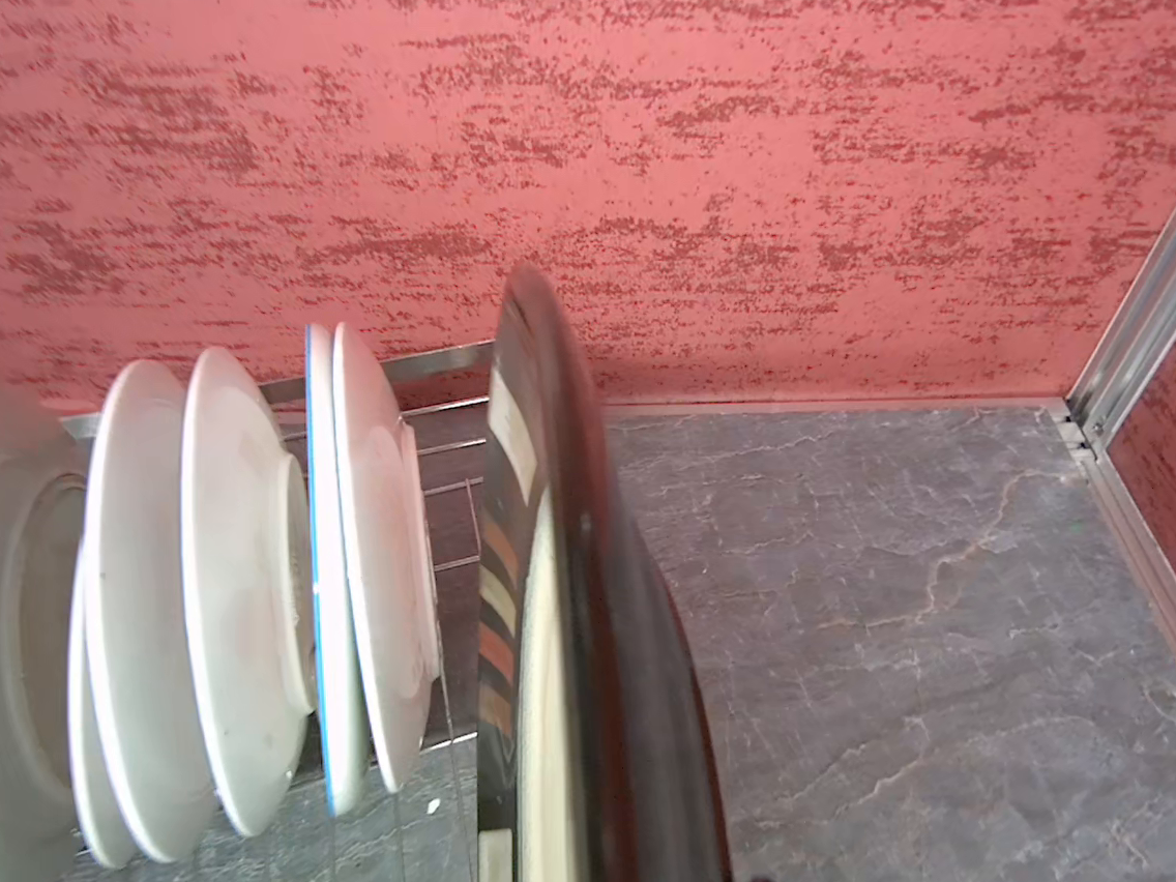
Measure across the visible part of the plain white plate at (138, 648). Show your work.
True span ~ 17.3 cm
Opposite edges: (125, 368), (160, 860)
Span in pixels = sqrt((160 - 125)**2 + (860 - 368)**2) = 493 px
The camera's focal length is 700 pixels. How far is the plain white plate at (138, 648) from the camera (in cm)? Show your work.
Distance = focal length * true span / span in pixels = 700 * 17.3 / 493 = 24.6 cm
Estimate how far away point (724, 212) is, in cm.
46.3
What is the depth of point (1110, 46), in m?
0.407
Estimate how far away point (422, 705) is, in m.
0.294
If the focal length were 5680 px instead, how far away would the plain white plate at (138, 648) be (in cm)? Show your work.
Distance = focal length * true span / span in pixels = 5680 * 17.3 / 493 = 199.3 cm
